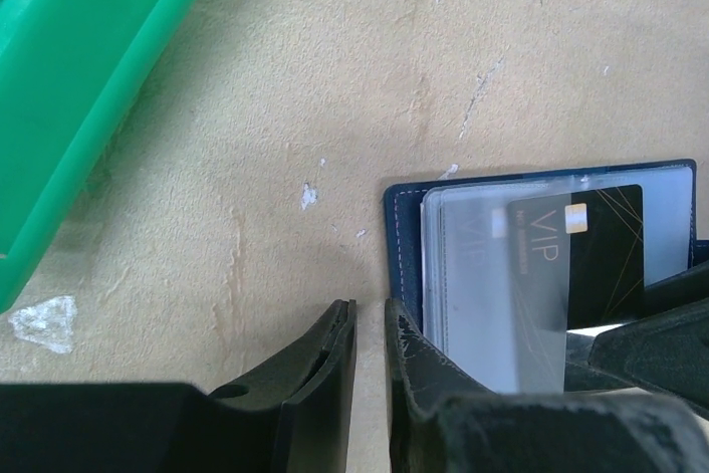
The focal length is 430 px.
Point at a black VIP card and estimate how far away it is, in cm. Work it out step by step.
Location: (572, 231)
Edges: (572, 193), (583, 327)
Apparent size = sqrt((583 - 572)^2 + (327 - 193)^2) = 134 px
Physical size: about 5.6 cm
Depth = focal length * physical size / apparent size = 430 * 5.6 / 134 = 18.0 cm
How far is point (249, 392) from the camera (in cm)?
7.0
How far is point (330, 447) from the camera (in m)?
0.086
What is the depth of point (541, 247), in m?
0.170
